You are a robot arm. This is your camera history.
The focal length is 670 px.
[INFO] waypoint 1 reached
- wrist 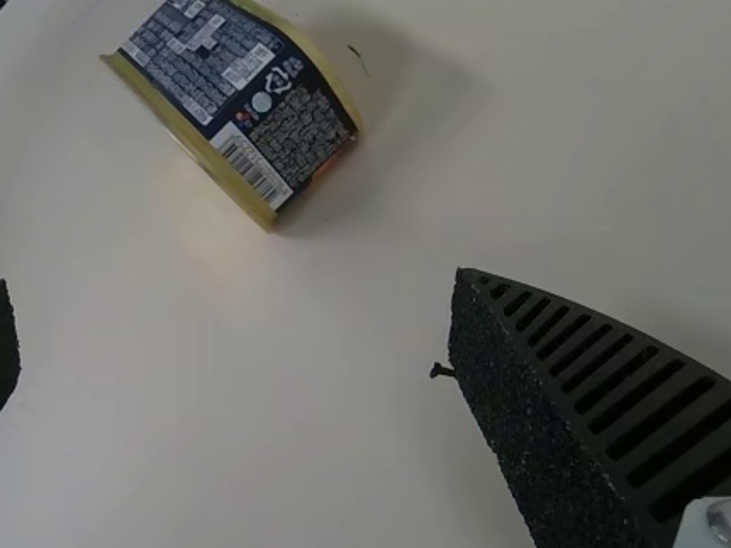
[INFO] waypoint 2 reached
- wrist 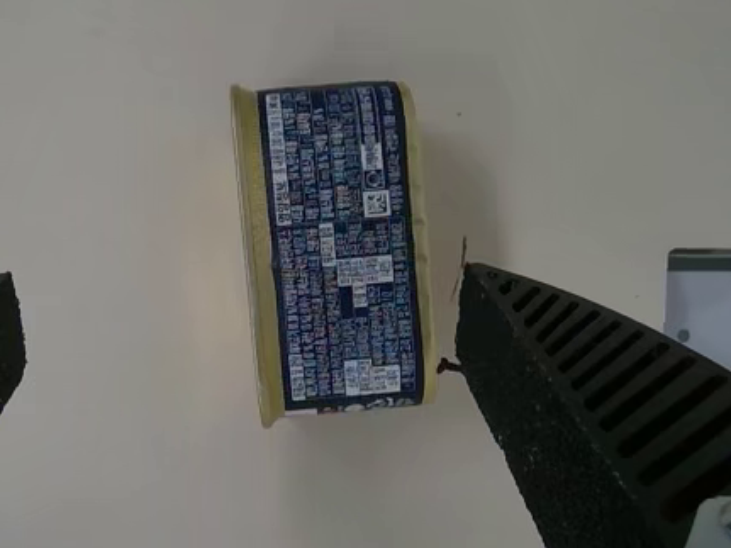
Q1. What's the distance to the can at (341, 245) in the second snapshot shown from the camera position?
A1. 186 millimetres

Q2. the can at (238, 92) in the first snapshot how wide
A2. 50 millimetres

